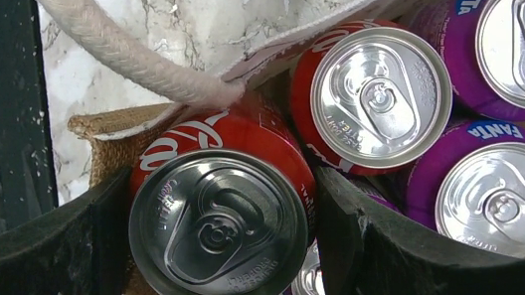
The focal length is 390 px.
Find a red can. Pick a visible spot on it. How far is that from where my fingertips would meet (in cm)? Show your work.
Where the fingertips would meet: at (225, 174), depth ≈ 14.9 cm
Red can: at (371, 89), depth ≈ 14.9 cm
Forward = object depth - fingertip depth = 14.9 - 14.9 = 0.0 cm
Right of the fingertips ≈ 5.6 cm
Down from the fingertips ≈ -3.2 cm
Distance = sqrt(forward^2 + right^2 + down^2) = sqrt(0.0^2 + 5.6^2 + (-3.2)^2) = 6.4 cm
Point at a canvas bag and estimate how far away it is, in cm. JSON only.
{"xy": [118, 134], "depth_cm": 12.1}
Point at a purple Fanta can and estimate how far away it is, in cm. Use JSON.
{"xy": [494, 34], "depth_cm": 14.4}
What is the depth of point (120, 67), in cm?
9.7
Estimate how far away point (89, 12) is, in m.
0.09
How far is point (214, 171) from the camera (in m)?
0.11
